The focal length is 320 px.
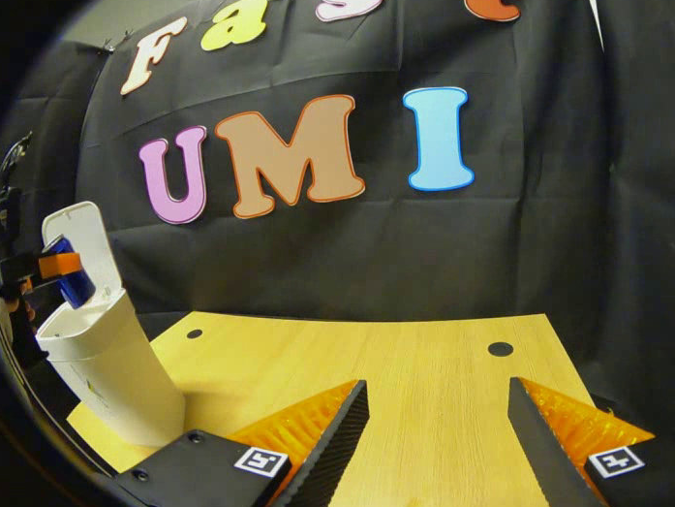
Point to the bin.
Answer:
[109,368]

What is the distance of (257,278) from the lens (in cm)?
93.9

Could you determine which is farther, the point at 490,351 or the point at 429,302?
the point at 429,302

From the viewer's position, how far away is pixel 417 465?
36.0 centimetres

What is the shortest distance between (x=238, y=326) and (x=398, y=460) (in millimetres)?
695

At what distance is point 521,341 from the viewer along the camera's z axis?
0.629 m

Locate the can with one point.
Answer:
(73, 280)

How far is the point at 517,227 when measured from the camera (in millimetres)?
751

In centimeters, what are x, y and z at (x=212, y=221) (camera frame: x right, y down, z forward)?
(-38.6, -11.1, 91.5)

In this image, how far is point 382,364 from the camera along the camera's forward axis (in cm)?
65.6

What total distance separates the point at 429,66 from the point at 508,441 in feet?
3.123

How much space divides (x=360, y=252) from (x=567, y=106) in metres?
0.755

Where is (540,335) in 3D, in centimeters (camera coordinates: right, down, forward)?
(48.3, 22.8, 63.5)

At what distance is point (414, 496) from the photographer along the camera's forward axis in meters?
0.302

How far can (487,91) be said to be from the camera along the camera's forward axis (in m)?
0.670

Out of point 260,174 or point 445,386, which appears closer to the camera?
point 445,386

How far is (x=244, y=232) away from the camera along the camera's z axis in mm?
903

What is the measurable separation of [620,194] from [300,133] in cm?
92.1
